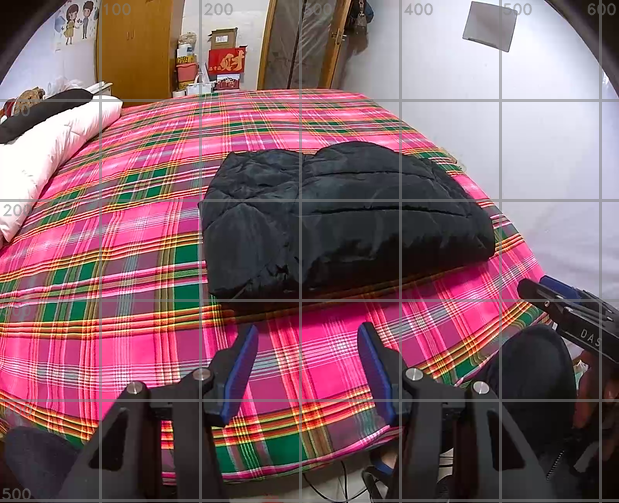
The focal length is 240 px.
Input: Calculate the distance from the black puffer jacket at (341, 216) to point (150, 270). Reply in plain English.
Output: Between the black puffer jacket at (341, 216) and point (150, 270), the distance is 27.6 cm.
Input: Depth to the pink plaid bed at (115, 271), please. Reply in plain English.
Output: From the lens, the pink plaid bed at (115, 271) is about 28.5 cm away.
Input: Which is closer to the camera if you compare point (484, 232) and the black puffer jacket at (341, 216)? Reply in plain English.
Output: Looking at point (484, 232) and the black puffer jacket at (341, 216), the camera sits closer to the black puffer jacket at (341, 216).
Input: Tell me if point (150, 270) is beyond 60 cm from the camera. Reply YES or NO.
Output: NO
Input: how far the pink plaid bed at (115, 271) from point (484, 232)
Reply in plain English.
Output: The Euclidean distance from the pink plaid bed at (115, 271) to point (484, 232) measures 60.7 cm.
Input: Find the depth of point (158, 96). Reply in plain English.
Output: Point (158, 96) is at a depth of 151.0 cm.
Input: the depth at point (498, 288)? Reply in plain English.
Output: Point (498, 288) is at a depth of 34.1 cm.
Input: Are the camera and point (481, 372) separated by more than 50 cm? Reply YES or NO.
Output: NO
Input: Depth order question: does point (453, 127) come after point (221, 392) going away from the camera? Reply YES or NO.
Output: YES
